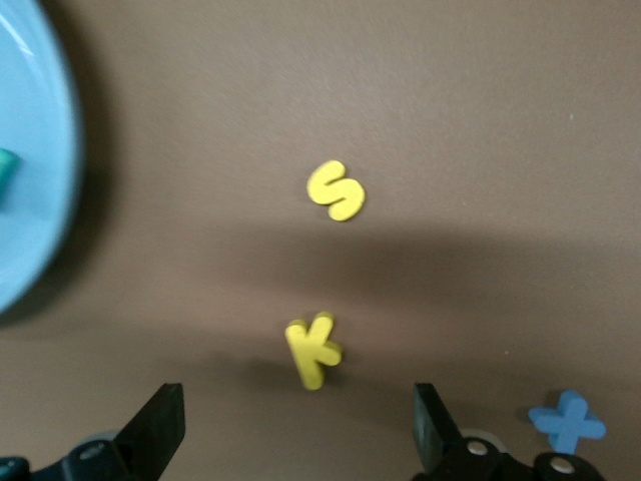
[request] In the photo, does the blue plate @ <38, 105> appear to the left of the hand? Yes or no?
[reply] Yes
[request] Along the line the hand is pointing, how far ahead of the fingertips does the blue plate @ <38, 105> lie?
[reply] 0.017 meters
